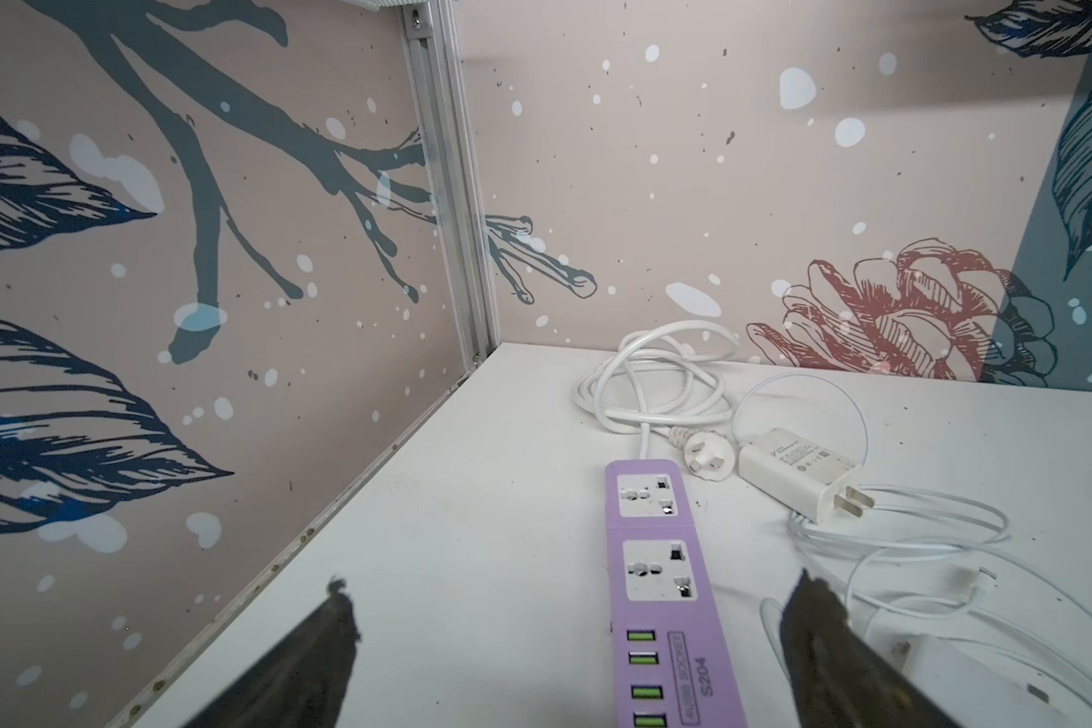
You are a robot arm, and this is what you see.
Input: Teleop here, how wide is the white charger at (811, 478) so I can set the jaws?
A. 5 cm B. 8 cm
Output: A.
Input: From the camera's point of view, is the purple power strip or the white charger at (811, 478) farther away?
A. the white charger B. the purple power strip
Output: A.
